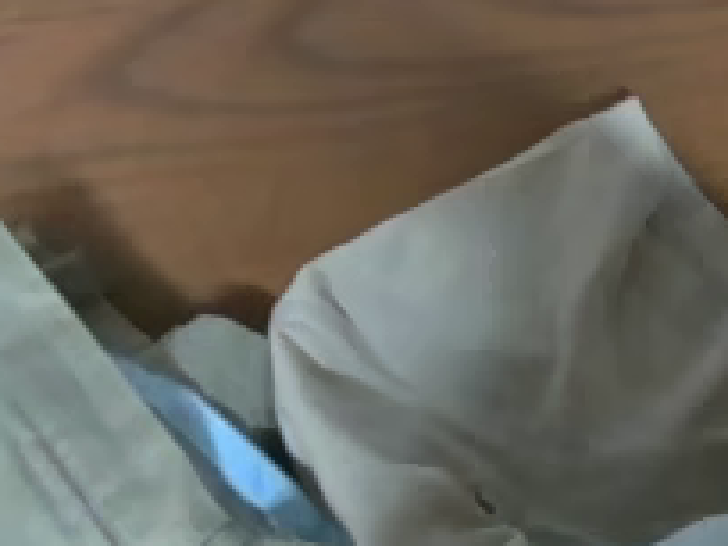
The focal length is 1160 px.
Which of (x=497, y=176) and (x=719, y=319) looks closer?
(x=719, y=319)

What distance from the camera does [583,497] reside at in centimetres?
44.8

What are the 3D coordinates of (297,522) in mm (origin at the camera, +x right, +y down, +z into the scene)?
(-23, 90, 414)

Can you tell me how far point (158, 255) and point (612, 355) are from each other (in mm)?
211

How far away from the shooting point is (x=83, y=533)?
15.60 inches

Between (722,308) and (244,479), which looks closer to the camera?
(244,479)

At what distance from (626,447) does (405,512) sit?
0.097 meters

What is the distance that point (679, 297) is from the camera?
0.486 metres

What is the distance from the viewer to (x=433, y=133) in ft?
1.767

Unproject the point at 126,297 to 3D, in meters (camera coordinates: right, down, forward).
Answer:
(-0.105, 0.012, 0.539)

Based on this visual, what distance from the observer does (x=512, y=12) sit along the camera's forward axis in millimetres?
553

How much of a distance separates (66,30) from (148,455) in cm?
26.7

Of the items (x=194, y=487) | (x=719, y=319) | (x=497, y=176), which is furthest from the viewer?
(x=497, y=176)

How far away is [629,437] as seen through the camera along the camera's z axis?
454 millimetres

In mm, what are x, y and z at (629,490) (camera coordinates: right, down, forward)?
(106, 86, 447)

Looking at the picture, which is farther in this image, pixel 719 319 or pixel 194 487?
pixel 719 319

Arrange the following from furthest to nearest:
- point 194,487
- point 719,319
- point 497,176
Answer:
point 497,176, point 719,319, point 194,487

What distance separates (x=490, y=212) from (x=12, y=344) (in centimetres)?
20.5

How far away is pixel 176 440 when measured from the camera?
417mm

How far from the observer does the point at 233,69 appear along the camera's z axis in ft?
1.867

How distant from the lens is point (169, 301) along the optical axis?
534mm

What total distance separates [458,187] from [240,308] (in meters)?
0.111

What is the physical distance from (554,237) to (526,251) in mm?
14
